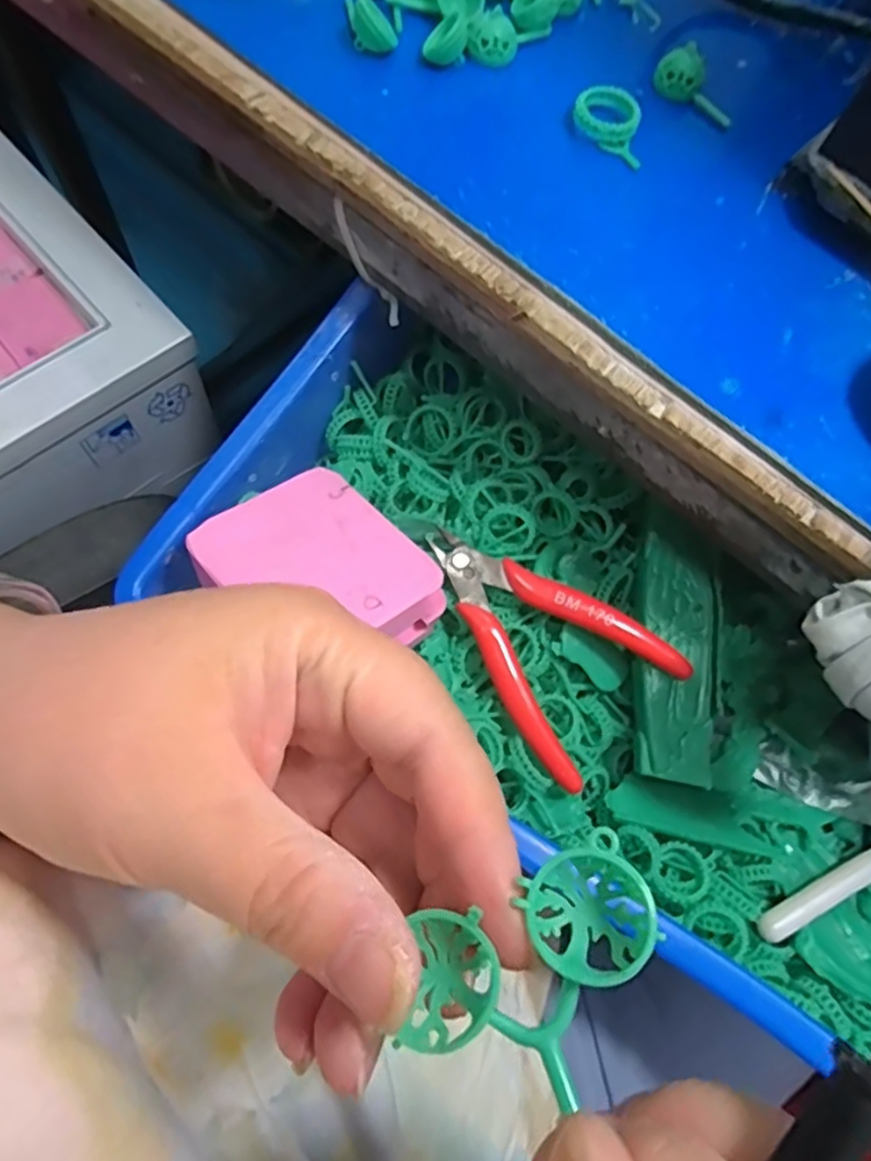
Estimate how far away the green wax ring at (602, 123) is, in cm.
25.9
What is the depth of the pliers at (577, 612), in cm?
29.0
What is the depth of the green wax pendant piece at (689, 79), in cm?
27.3
